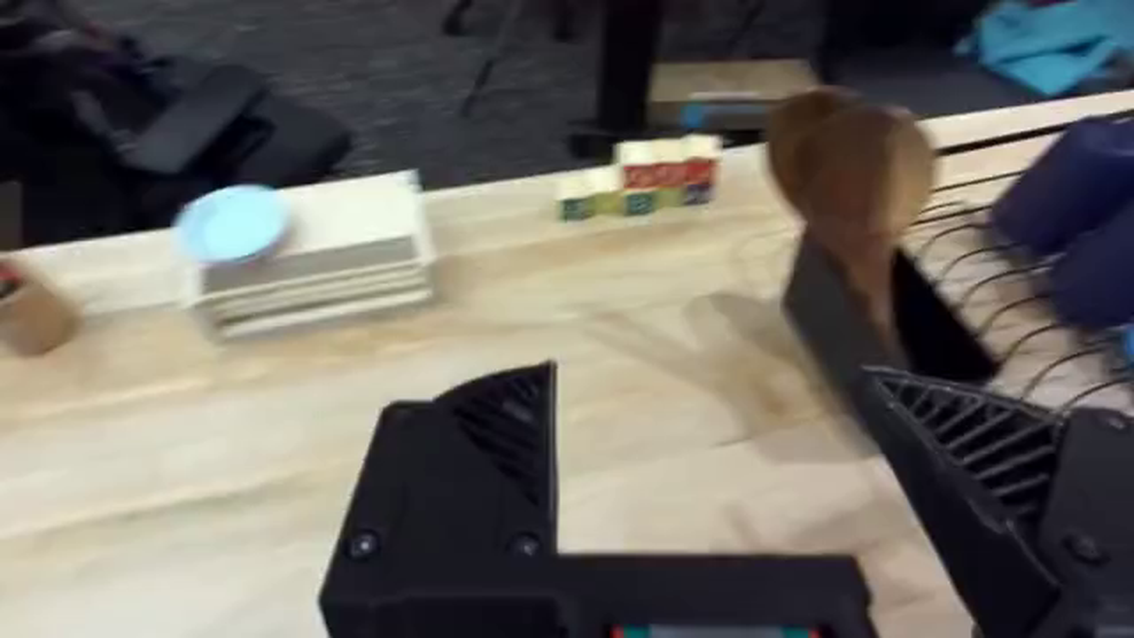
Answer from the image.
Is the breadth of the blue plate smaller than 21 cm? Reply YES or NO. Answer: YES
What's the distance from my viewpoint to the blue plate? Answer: 50.5 cm
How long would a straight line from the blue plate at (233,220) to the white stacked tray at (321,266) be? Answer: 7.4 cm
